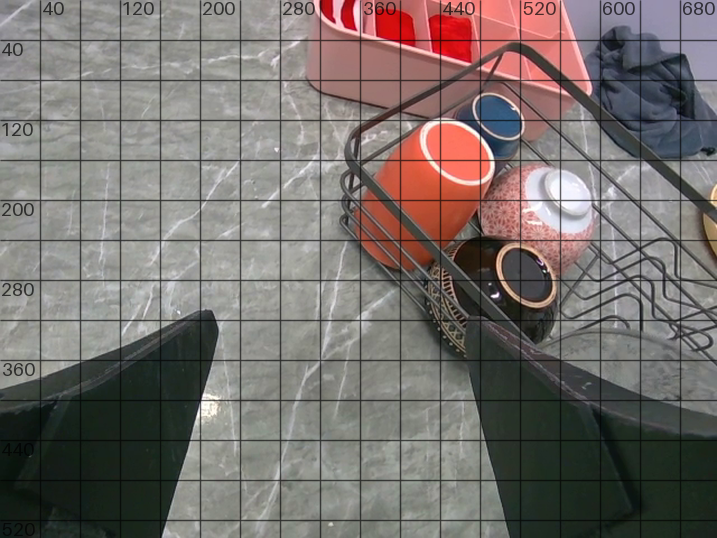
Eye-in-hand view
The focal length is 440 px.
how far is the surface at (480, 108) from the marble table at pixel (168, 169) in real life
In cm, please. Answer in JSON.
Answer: {"result_cm": 26.7}
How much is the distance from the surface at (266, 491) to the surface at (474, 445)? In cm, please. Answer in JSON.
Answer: {"result_cm": 16.4}
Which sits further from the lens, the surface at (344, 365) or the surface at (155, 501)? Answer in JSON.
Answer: {"result": "surface at (344, 365)"}
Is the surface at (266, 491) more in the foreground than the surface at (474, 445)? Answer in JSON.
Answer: {"result": true}
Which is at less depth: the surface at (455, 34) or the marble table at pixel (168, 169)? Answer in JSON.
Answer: {"result": "marble table at pixel (168, 169)"}
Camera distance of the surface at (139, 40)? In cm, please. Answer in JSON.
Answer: {"result_cm": 41.9}
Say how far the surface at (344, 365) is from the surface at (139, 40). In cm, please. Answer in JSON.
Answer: {"result_cm": 36.6}
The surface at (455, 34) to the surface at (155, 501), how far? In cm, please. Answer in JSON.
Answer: {"result_cm": 49.4}
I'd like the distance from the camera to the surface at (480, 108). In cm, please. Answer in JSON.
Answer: {"result_cm": 36.4}
